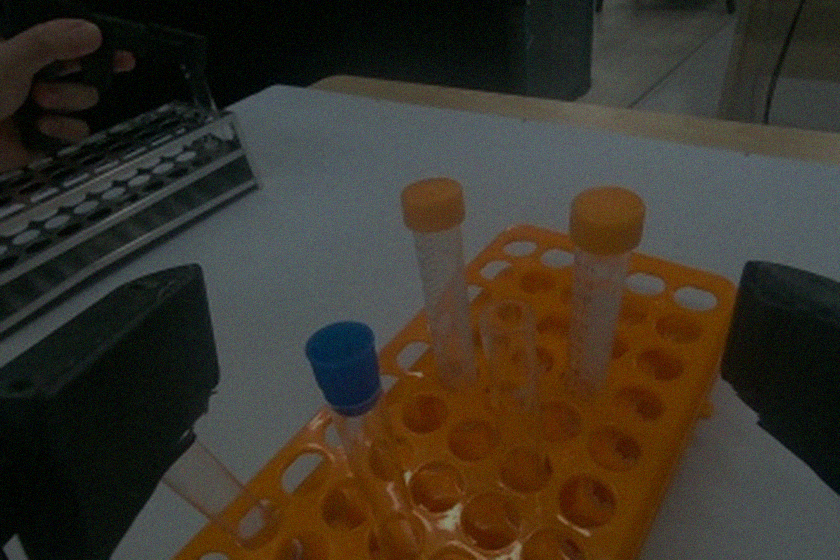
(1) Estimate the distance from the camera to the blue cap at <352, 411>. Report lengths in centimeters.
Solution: 12.5
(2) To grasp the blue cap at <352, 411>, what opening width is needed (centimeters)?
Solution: 1.5
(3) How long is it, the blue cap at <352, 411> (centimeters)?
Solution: 2.3
